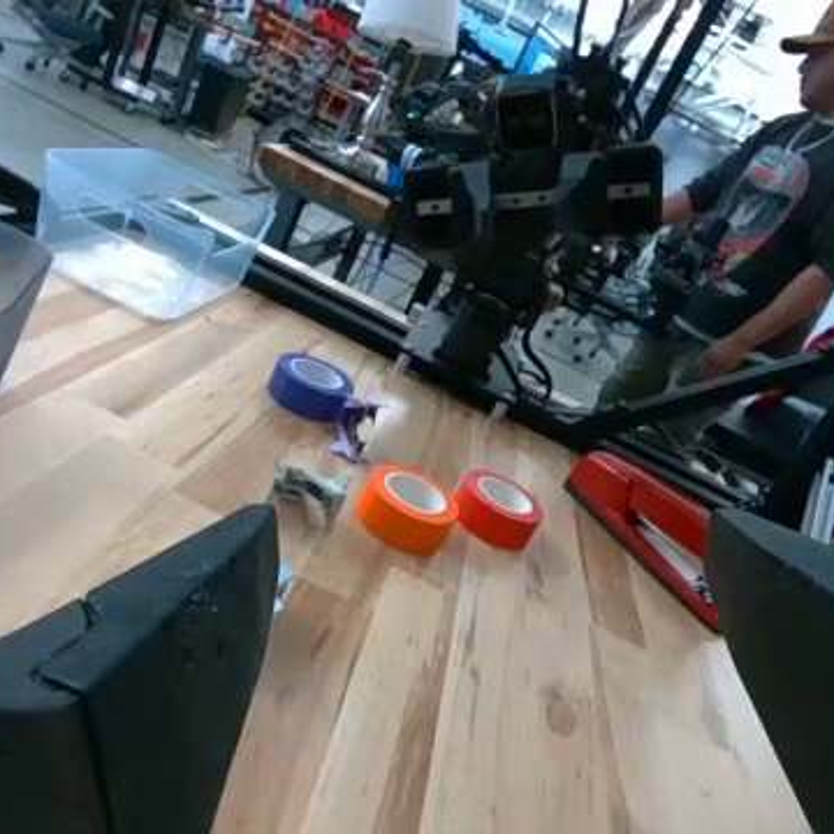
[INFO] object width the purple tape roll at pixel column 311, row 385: 59 millimetres
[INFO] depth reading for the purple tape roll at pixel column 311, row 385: 553 millimetres
